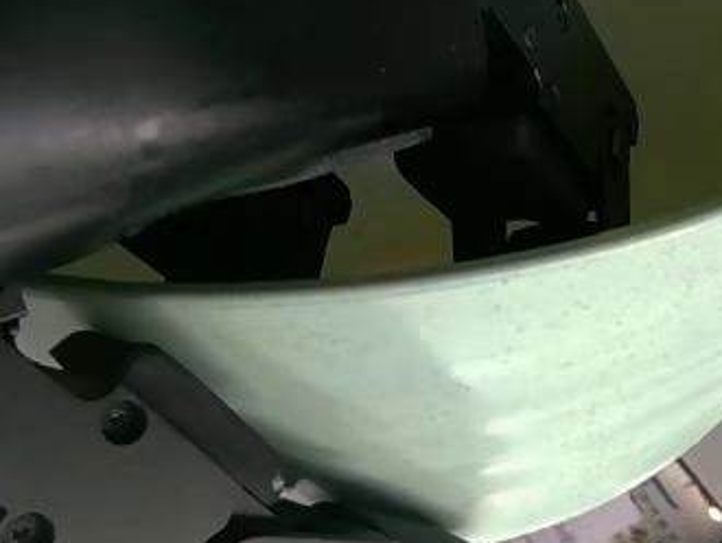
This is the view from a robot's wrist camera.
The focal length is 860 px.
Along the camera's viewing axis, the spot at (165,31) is 73 mm out.
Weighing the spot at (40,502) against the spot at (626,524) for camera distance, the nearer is the spot at (40,502).
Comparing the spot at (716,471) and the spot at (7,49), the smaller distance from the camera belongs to the spot at (7,49).
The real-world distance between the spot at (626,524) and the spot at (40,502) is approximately 6024 mm.
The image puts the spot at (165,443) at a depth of 98 mm.
